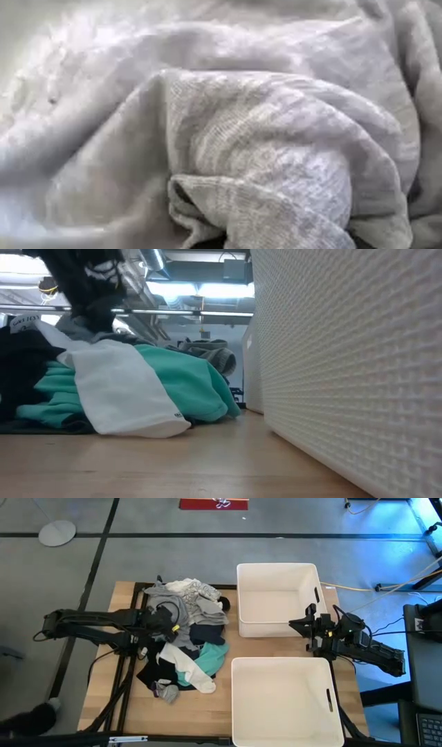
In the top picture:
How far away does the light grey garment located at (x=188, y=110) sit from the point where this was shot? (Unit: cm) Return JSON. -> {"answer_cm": 9.3}
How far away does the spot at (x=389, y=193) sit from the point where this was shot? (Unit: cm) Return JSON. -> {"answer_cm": 9.7}
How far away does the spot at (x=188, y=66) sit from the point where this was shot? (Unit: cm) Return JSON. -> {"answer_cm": 11.4}
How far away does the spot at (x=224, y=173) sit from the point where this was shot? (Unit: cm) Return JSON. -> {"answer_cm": 8.7}
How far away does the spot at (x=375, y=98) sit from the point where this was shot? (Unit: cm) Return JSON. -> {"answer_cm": 11.3}
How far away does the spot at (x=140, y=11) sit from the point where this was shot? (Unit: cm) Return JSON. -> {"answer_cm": 14.0}
